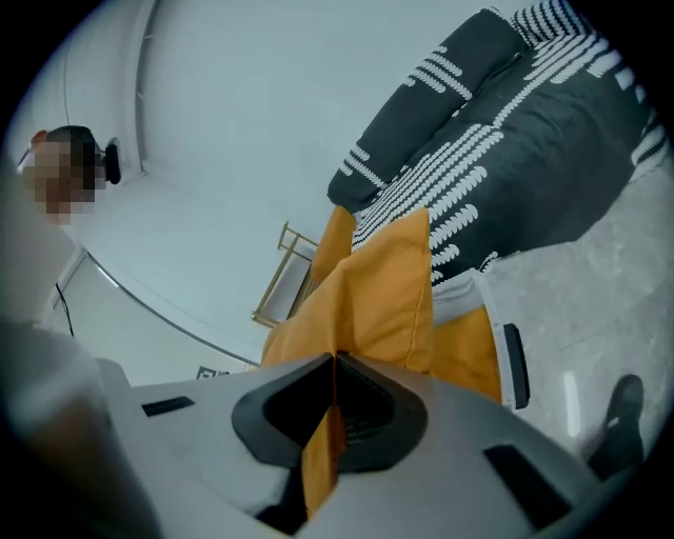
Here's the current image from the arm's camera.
[request] Measure the spot at pixel x=262, y=330 to the spot at pixel x=200, y=285, straight line. Give it in m.
[reply] approx. 0.520 metres
[request] Measure the spot at pixel x=213, y=318 to the spot at pixel x=199, y=340, straight line. Give it in m.
[reply] approx. 0.164 metres
[request] Measure the spot at pixel x=388, y=146 to the spot at pixel x=297, y=215, straight line. Give it in m.
[reply] approx. 0.810 metres
[request] Which is at less depth: the spot at pixel x=200, y=285 or the spot at pixel x=297, y=215?
[reply] the spot at pixel x=200, y=285
[request] I'd like to know which is nearer the camera: the spot at pixel x=365, y=190 or the spot at pixel x=388, y=146.
[reply] the spot at pixel x=388, y=146
[request] Say which is nearer to the lens: the spot at pixel x=262, y=330 or the spot at pixel x=199, y=340.
[reply] the spot at pixel x=199, y=340
